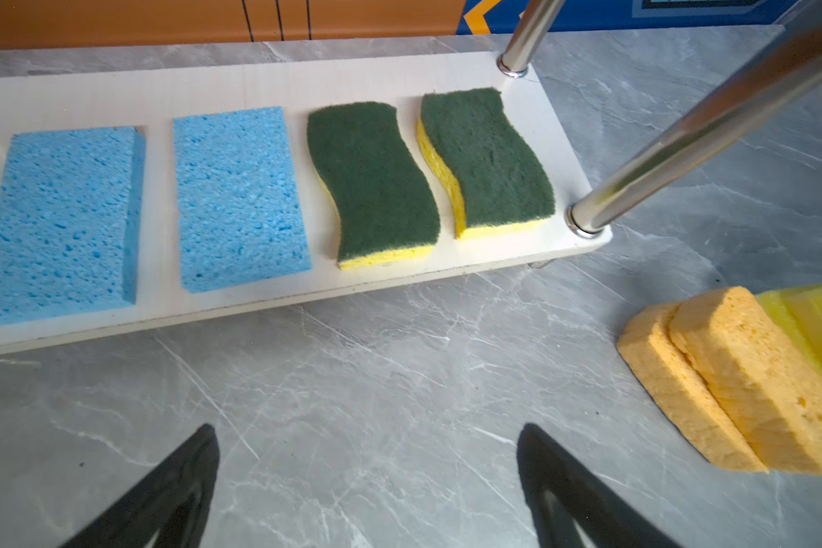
**Question:** Would shoving the blue sponge at (60, 267) rightward bring it closer to the middle of the picture?
**Answer:** yes

**Question:** In a Cartesian frame with y pointing up over the image, would subtracting the y of the blue sponge at (60, 267) from the y of the dark-green-on-yellow sponge at (489, 171) give a positive or negative number?
**Answer:** positive

**Question:** Which way, right or left in the image, would the blue sponge at (60, 267) be shoved if the dark-green-on-yellow sponge at (489, 171) were pushed straight into it?
**Answer:** left

